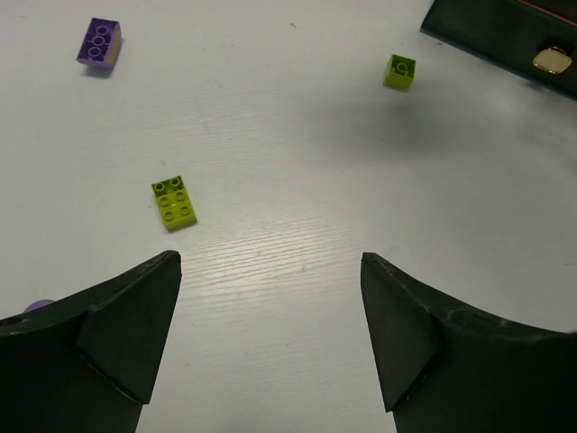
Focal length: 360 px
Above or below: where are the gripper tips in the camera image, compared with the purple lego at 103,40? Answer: below
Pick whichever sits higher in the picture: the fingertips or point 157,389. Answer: the fingertips
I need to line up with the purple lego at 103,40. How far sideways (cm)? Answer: left 20.5cm
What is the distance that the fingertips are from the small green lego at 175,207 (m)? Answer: 0.229m
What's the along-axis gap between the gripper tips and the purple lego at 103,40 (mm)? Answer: 337mm
